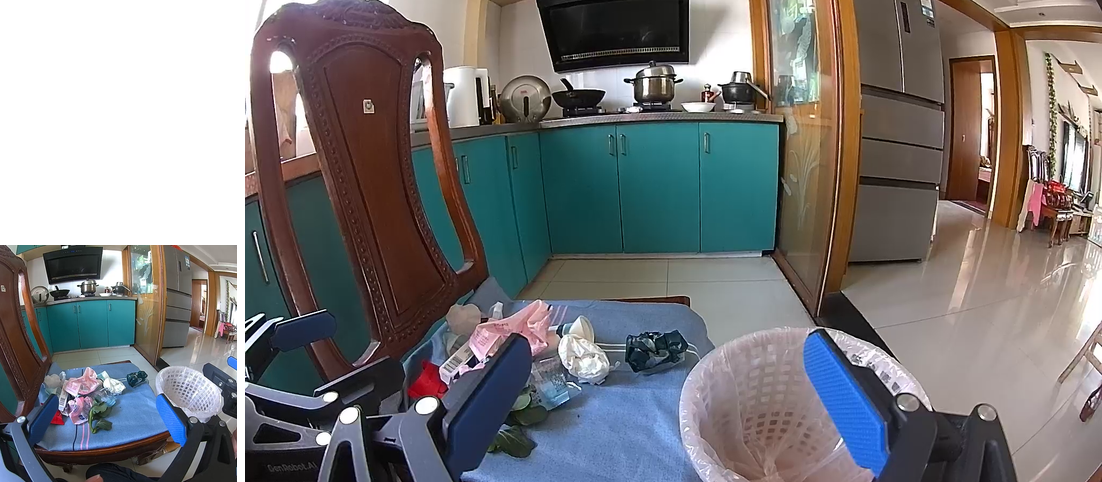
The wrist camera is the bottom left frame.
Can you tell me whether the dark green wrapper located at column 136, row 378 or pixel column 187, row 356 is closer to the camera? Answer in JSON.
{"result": "dark green wrapper located at column 136, row 378"}
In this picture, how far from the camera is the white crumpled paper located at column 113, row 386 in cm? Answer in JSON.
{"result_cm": 39.2}
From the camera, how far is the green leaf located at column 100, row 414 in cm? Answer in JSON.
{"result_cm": 30.8}
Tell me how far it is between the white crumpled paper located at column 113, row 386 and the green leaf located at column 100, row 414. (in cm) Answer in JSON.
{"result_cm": 11.2}
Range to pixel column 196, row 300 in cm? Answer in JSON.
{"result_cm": 360.4}
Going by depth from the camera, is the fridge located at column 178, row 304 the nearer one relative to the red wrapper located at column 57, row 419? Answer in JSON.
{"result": false}
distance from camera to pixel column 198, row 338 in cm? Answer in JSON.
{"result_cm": 268.6}
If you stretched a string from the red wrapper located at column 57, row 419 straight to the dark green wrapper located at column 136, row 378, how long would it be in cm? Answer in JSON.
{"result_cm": 29.2}
